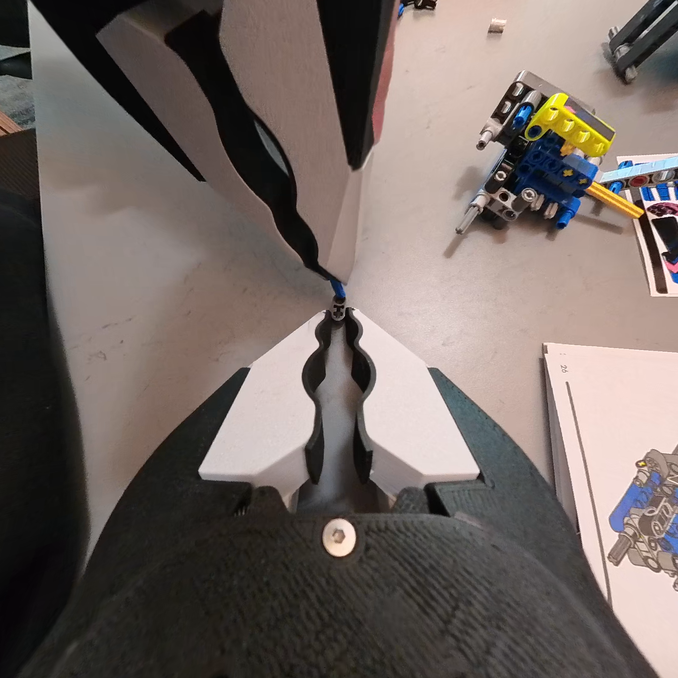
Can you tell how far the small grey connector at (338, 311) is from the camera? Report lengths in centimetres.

Around 15.0 centimetres.

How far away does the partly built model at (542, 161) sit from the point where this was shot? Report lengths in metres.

Around 0.133 metres.

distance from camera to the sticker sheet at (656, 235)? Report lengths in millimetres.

Around 144 millimetres.

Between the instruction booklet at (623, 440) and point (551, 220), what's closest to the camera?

The instruction booklet at (623, 440).

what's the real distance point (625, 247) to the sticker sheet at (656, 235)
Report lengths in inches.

Around 0.6 inches.

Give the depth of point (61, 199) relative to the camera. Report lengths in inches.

Around 8.1 inches.

